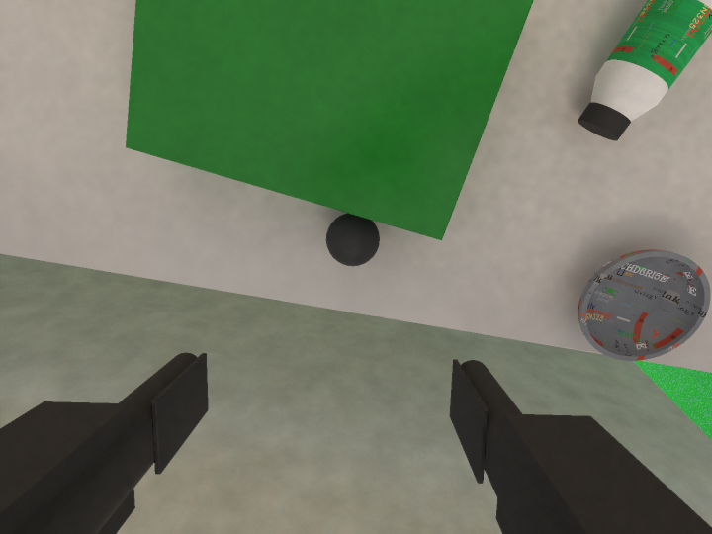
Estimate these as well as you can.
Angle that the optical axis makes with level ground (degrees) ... 69
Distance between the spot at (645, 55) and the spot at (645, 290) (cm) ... 19
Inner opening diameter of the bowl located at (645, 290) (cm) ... 9
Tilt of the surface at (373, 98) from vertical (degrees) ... 90
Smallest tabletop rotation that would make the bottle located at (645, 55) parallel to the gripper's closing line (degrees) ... 63
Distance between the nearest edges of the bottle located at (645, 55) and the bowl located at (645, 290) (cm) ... 9
